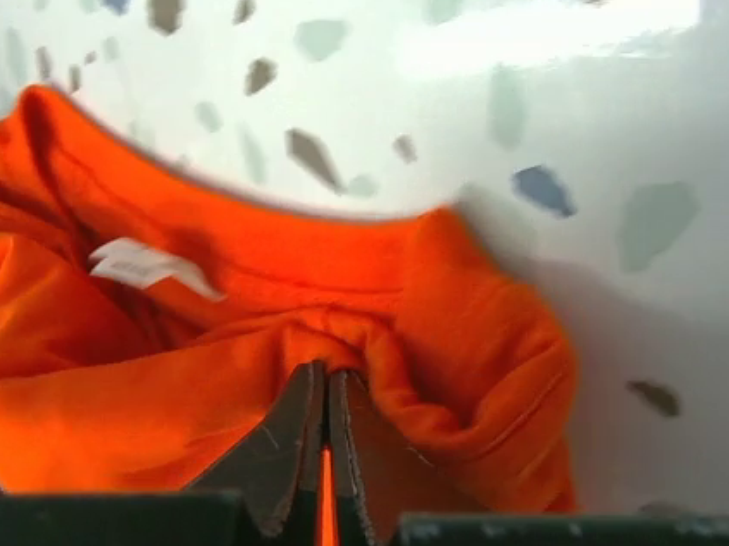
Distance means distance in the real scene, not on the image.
Calculate the distance from the spot at pixel <233, 486> to the spot at pixel <271, 217>. No need to be exact.
89 mm

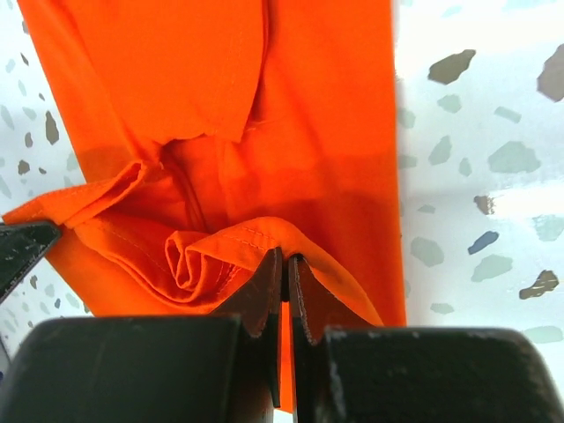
Calculate the distance from the spot at pixel <323, 112> to the spot at pixel <80, 140>. No need to be exact.
172 mm

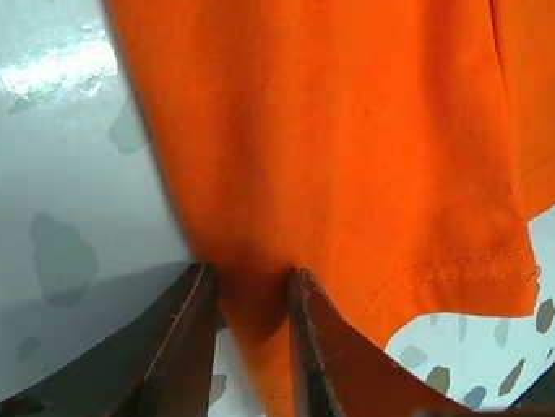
Calculate the distance from the spot at pixel <330, 383> to the spot at pixel <146, 252>. No need to be exact.
71 mm

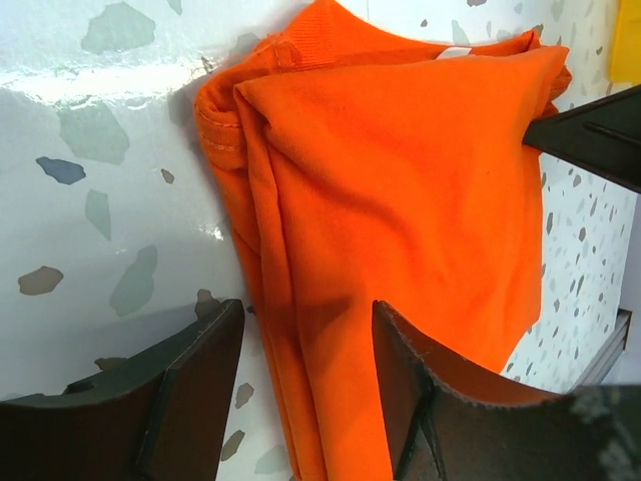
Calculate the distance from the spot at pixel <520, 384> to the spot at pixel <559, 287>. No need to be exact.
378 mm

